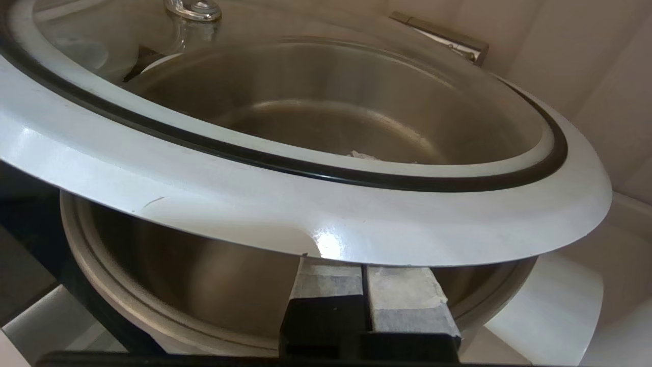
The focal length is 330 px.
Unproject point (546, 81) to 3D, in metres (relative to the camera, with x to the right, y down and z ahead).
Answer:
(0.218, -0.103, 0.323)

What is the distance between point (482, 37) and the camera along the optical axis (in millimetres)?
335

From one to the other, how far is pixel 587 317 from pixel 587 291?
14 millimetres

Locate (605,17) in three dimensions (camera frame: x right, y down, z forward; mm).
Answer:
(237, -142, 277)

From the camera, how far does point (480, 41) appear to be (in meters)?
0.336

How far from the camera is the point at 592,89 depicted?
30.6 cm

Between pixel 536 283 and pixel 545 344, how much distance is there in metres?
0.032

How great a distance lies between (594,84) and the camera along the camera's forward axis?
304 mm

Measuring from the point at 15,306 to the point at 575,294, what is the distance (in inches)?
14.93

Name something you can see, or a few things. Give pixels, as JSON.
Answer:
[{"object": "pot", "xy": [204, 285]}]

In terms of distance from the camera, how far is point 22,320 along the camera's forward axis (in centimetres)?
23.8

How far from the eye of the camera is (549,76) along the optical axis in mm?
320

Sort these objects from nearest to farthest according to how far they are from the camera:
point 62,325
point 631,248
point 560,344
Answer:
point 560,344 → point 62,325 → point 631,248

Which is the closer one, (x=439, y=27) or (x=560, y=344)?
(x=560, y=344)

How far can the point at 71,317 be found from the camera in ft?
0.781

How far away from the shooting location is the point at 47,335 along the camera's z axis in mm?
232

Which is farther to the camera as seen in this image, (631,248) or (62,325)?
(631,248)

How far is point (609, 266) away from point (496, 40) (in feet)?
0.788
